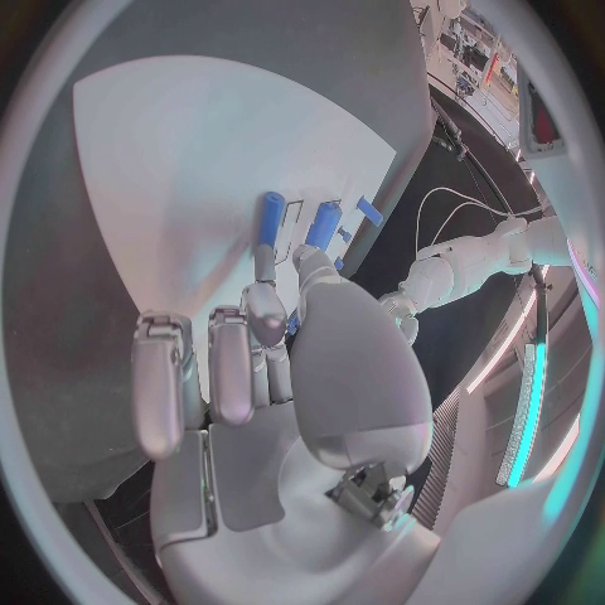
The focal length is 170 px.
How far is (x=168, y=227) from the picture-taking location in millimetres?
73

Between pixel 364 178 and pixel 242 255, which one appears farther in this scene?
pixel 364 178

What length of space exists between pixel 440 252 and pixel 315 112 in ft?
1.244

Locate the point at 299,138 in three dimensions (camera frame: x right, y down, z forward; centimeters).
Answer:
(0.3, -9.3, 9.9)

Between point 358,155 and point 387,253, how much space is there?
0.670m

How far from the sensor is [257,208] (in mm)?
116

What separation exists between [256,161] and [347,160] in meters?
0.115

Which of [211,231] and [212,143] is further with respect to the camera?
[211,231]

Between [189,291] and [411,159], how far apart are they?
564 mm

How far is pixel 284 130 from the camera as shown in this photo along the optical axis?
87mm

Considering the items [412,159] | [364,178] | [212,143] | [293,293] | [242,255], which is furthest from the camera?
[412,159]

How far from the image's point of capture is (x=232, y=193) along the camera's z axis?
93mm

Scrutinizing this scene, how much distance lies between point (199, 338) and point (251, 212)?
0.112 m

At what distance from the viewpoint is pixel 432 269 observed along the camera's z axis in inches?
11.75

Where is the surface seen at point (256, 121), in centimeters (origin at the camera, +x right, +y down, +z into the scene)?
(-2.1, -7.9, 7.2)

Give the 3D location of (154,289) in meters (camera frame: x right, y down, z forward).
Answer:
(-0.089, -0.006, 0.086)

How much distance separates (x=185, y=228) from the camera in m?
0.083

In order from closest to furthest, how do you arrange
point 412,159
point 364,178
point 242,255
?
point 242,255 → point 364,178 → point 412,159

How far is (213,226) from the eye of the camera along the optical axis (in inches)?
3.82

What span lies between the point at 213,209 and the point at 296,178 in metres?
0.070

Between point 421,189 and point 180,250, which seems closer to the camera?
point 180,250

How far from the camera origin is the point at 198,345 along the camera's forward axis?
16.1cm

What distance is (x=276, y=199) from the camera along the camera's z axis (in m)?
0.109
